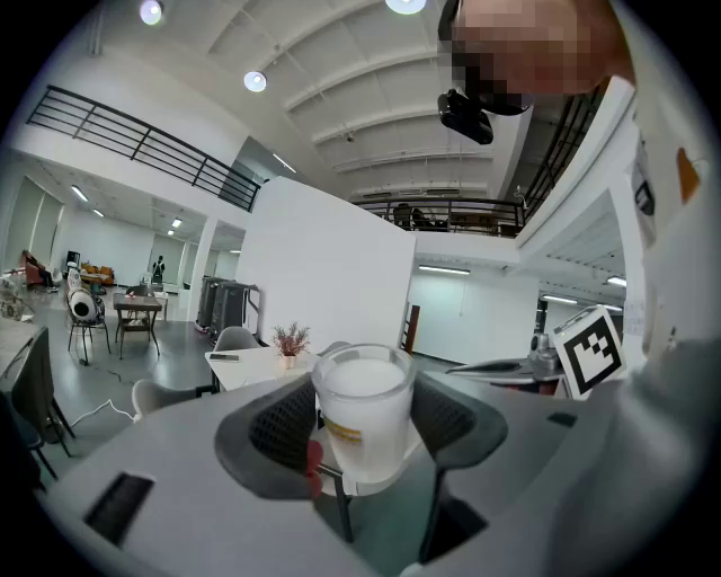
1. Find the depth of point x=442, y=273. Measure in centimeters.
421.9 cm
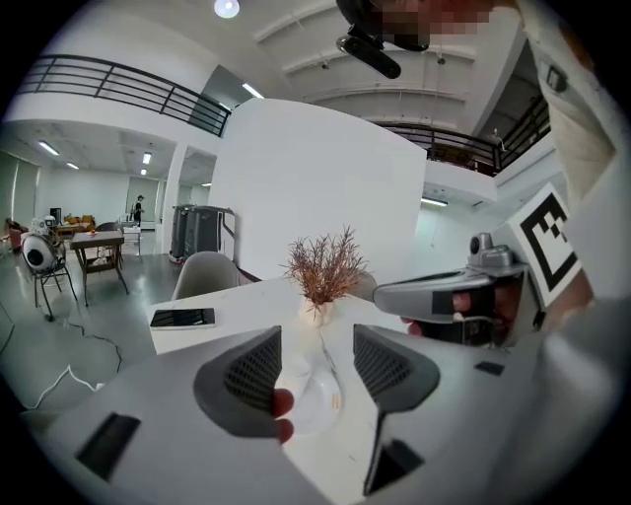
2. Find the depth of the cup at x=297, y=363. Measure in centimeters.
27.0 cm
